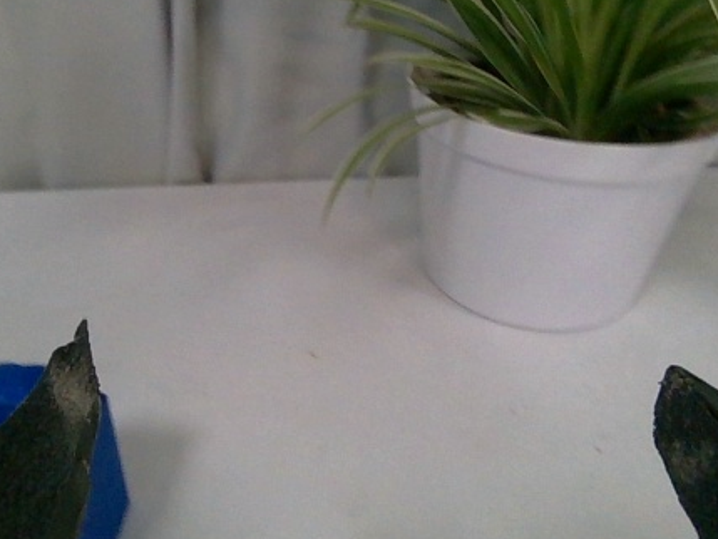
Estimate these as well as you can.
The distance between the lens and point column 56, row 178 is 542 millimetres.
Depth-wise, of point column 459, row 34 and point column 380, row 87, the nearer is point column 459, row 34.
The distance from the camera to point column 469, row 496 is 315 millimetres.
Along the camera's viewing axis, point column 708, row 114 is 356 millimetres out.
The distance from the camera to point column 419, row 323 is 421 millimetres.
